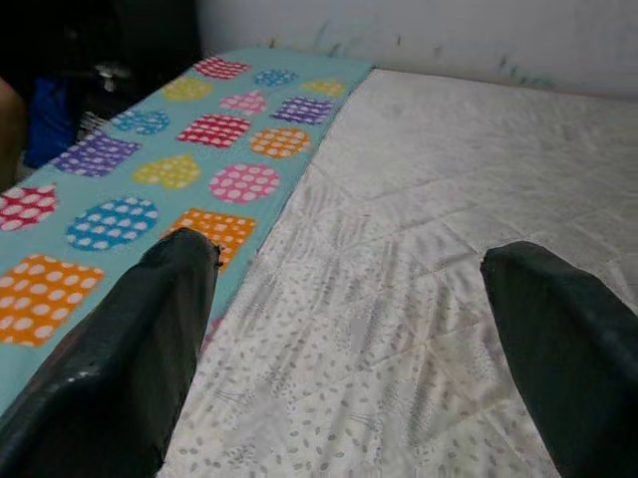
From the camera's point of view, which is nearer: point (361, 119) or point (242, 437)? Point (242, 437).
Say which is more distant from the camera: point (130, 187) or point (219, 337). Point (130, 187).
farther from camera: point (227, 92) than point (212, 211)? Yes.
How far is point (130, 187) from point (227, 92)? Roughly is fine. Roughly 449 mm.
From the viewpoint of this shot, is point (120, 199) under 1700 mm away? Yes.
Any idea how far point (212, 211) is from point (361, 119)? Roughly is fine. Roughly 468 mm.
